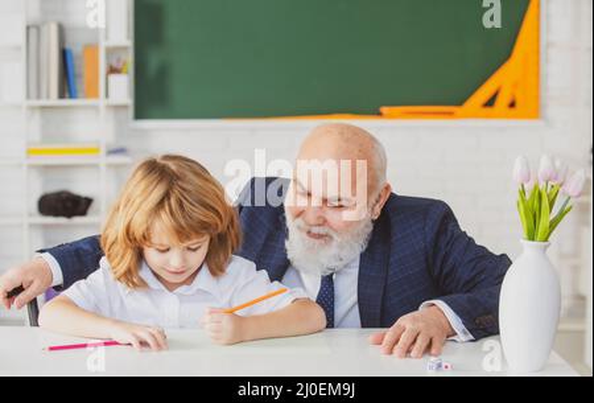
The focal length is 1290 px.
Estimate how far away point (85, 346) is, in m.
2.490
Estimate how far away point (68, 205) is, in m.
3.652
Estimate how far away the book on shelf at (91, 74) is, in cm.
356.3
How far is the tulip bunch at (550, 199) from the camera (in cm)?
240.1
